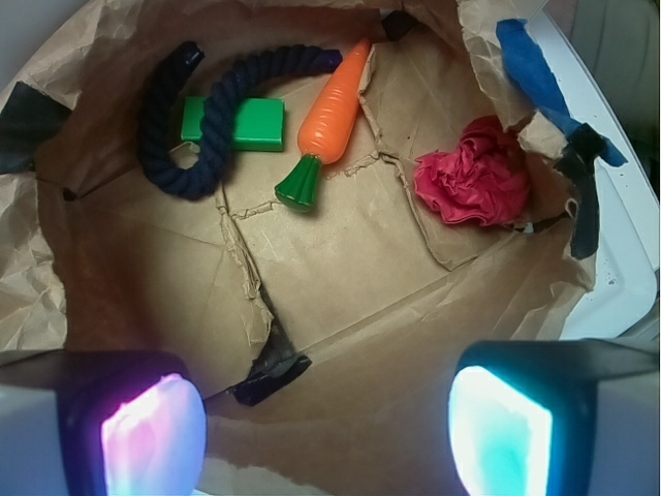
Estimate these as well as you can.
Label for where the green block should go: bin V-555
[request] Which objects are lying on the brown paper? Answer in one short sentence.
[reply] A dark blue rope, a green block, an orange toy carrot and a crumpled red ball are lying on the brown paper.
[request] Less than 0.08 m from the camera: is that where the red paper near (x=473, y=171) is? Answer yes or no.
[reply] No
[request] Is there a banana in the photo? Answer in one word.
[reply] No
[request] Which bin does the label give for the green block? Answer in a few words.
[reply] Bin V-555
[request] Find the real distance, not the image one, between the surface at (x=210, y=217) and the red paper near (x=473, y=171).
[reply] ~0.157 m
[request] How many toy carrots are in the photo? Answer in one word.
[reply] One
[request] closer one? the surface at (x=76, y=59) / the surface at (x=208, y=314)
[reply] The surface at (x=76, y=59)
